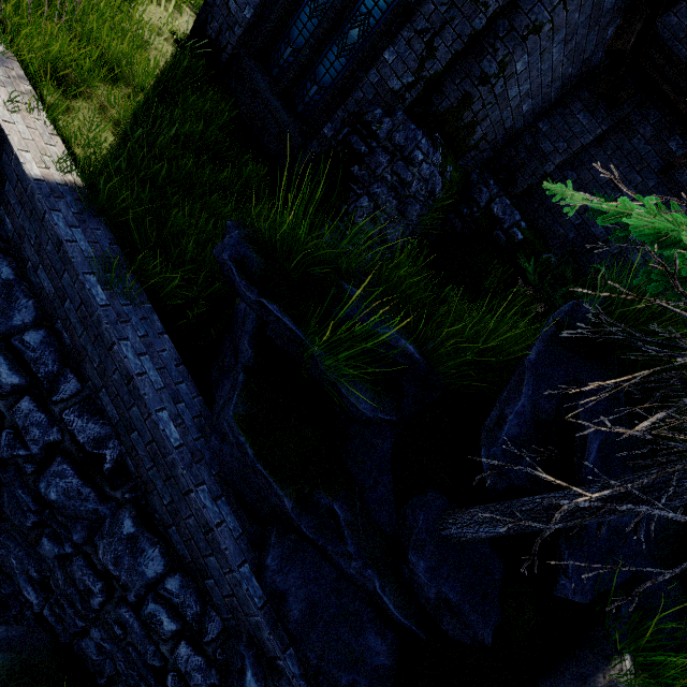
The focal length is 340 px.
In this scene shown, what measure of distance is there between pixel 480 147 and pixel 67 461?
8441mm

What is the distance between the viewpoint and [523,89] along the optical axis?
19.5 ft

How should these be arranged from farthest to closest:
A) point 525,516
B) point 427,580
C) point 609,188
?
point 609,188 → point 427,580 → point 525,516

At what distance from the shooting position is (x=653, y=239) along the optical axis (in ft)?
6.27

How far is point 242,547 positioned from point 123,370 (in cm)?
190

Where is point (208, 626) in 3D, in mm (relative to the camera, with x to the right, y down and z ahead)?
(-1204, 2528, 3070)

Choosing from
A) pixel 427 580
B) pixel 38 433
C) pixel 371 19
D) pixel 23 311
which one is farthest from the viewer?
pixel 371 19

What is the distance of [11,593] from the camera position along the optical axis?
154 inches

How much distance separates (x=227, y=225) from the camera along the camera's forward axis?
11.3ft

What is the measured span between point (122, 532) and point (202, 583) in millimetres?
876

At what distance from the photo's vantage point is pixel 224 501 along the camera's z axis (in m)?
3.07

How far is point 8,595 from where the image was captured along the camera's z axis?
3.95m

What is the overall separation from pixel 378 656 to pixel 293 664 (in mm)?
693

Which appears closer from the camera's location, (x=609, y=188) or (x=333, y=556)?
(x=333, y=556)

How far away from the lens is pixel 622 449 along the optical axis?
8.65 ft

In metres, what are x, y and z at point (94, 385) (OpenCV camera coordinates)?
(-2.51, 0.43, 3.47)

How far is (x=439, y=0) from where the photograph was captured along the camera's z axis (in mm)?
5102

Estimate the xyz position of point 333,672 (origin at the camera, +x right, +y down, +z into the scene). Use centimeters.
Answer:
(-8, 265, 277)

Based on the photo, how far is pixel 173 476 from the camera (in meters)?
3.04

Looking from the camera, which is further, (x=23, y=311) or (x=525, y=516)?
(x=23, y=311)

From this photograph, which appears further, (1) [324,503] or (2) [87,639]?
(2) [87,639]

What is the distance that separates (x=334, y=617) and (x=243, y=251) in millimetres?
3182

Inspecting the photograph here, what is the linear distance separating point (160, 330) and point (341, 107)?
5207 mm
